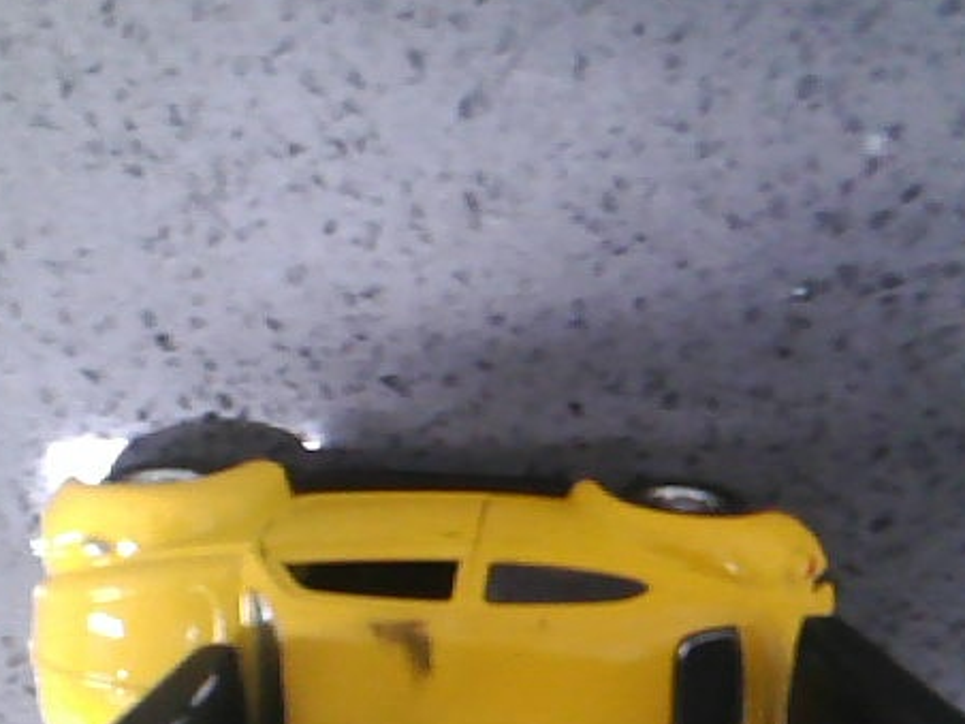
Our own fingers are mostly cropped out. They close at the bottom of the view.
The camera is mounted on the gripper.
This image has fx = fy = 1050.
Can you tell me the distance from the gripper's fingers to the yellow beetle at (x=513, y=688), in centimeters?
0.9cm
